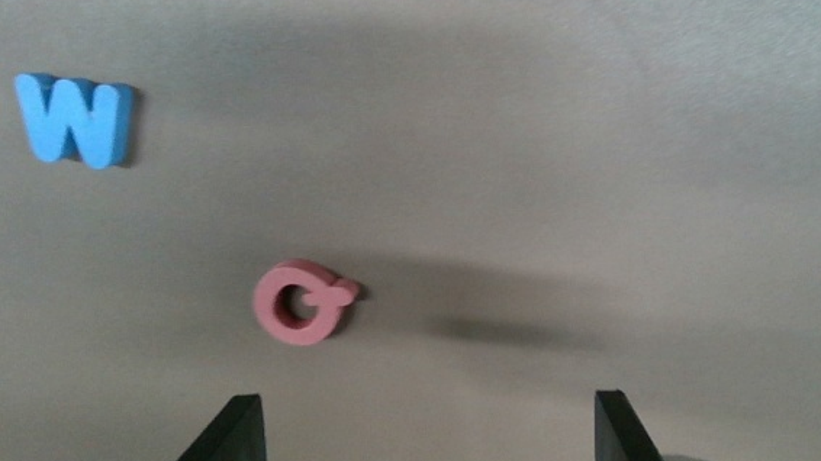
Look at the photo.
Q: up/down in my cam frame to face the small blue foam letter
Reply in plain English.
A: In the wrist camera frame, the gripper points at the small blue foam letter by going up.
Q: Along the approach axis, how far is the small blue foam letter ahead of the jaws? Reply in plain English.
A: The fingertips would come level with the small blue foam letter after a forward move of 4.7 cm.
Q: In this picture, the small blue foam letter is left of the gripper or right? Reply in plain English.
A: For alignment with the small blue foam letter, the direction of travel is left.
